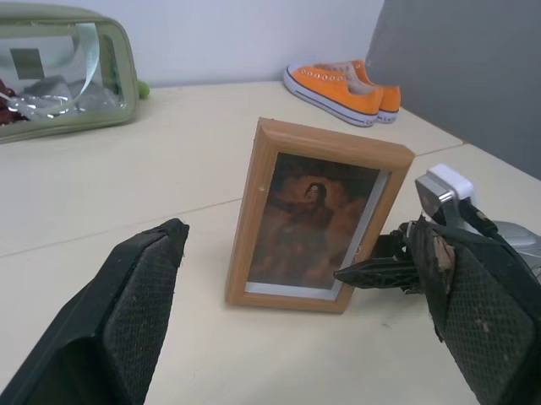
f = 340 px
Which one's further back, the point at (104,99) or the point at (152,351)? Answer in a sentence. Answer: Between the point at (104,99) and the point at (152,351), the one lying at greater depth is the point at (104,99).
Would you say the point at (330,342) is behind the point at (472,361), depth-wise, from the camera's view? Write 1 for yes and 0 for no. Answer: 1
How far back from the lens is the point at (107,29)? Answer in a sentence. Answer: In camera coordinates, the point at (107,29) has a depth of 43.2 centimetres.
